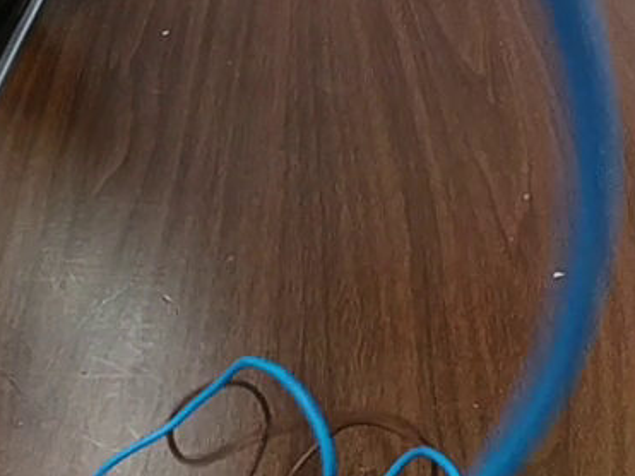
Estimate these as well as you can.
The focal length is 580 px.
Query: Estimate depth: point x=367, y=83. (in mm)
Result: 281 mm
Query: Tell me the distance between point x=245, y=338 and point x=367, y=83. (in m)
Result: 0.141 m
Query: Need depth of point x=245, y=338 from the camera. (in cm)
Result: 21.6 cm
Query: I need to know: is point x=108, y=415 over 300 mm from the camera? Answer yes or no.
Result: No
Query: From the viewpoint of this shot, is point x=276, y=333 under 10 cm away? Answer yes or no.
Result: No
